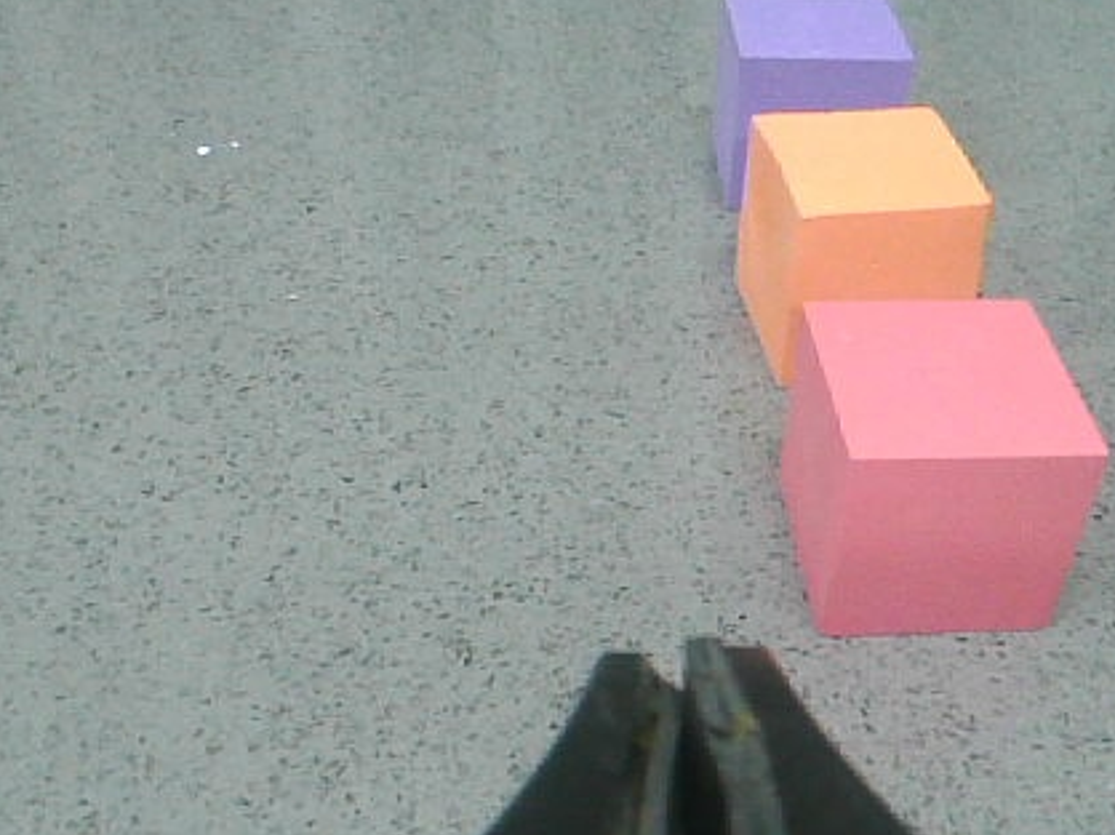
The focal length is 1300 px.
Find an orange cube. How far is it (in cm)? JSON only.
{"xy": [868, 204], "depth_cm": 36.9}
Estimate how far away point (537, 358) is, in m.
0.407
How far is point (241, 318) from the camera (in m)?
0.413
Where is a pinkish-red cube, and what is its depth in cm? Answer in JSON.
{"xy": [945, 452], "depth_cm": 29.0}
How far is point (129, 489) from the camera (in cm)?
35.3
